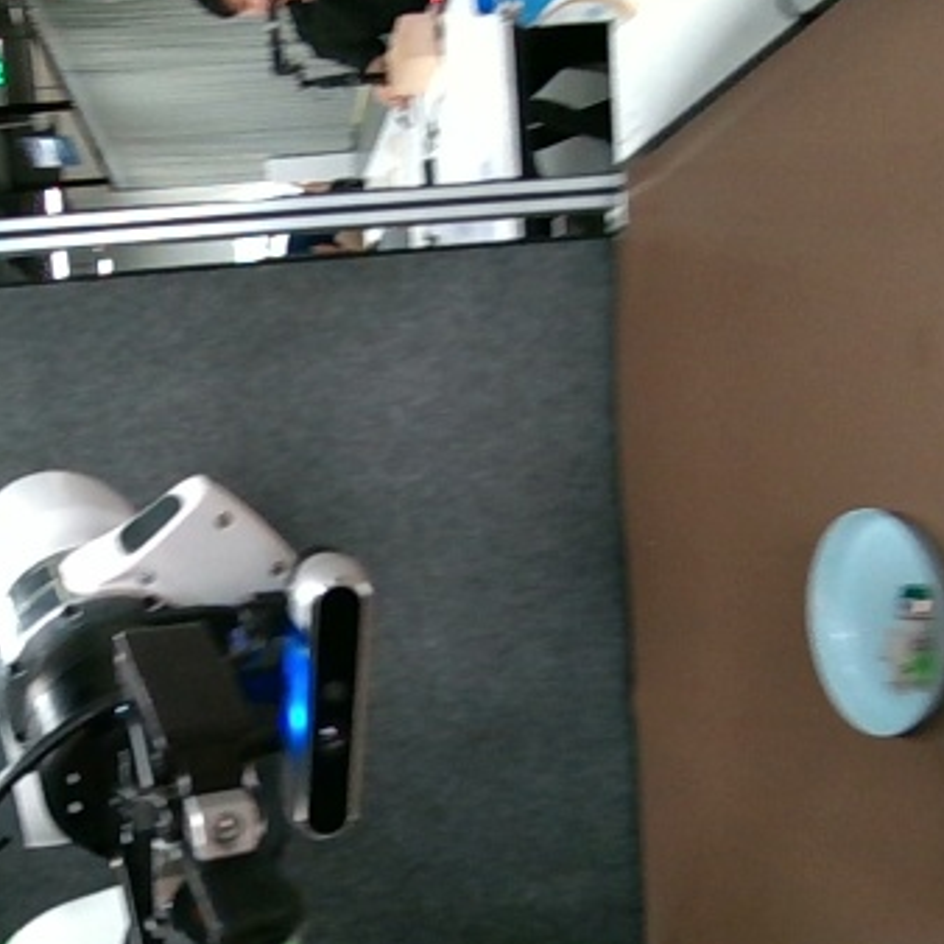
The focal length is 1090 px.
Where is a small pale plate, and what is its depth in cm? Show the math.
Location: (883, 635)
Edge pixels: (882, 512), (882, 735)
Size in the image = 735 − 512 = 223 px
Physical size ≈ 18.1 cm
Distance = focal length × physical size ÷ size in the image = 1090 × 18.1 ÷ 223 = 88.5 cm
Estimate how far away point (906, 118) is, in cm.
79.2
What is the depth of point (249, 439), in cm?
150.3
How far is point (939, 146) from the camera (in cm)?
75.9
